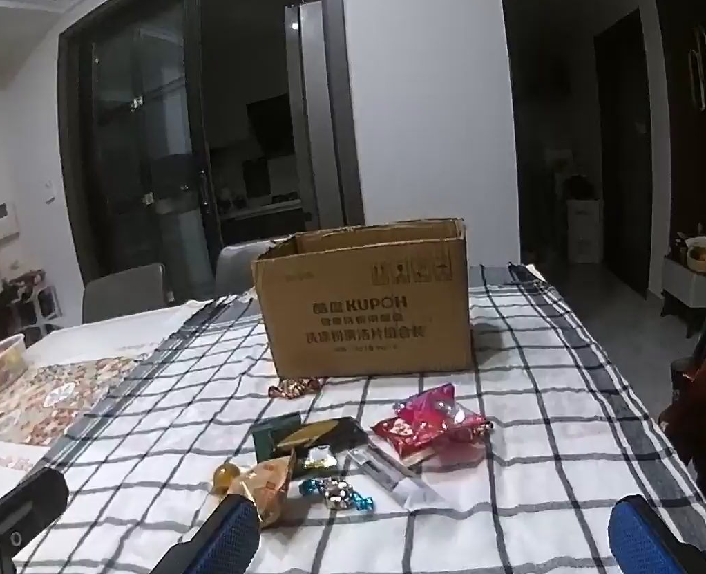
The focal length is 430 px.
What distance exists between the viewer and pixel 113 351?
792 mm

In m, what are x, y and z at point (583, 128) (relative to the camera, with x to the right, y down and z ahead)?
(1.939, -1.514, 3.232)

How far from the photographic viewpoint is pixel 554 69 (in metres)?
3.21

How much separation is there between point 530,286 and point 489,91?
1.05m

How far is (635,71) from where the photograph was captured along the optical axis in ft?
7.30

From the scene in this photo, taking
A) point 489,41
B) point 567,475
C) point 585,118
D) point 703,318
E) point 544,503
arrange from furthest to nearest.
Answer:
point 585,118 > point 703,318 > point 489,41 > point 567,475 > point 544,503

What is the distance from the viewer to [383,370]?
474 mm

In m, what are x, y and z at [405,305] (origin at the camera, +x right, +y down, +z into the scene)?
(0.054, 0.019, 0.442)

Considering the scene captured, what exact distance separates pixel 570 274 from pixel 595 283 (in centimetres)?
29.9

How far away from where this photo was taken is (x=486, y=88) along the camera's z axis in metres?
1.43

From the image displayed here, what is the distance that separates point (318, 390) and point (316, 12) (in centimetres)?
175.2

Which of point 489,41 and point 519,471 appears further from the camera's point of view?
point 489,41

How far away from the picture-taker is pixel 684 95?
1.76 meters

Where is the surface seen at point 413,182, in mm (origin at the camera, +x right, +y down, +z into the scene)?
(216, -403, 1585)

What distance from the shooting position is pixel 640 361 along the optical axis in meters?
1.69

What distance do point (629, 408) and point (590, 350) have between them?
129mm

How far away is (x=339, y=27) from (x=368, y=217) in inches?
31.37

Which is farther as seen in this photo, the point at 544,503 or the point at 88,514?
the point at 88,514

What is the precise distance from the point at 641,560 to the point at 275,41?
420.7 cm

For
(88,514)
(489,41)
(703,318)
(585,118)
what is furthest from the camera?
(585,118)

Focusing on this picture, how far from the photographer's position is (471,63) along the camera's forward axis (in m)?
1.41

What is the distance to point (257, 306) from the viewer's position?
2.859ft

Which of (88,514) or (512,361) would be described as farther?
(512,361)
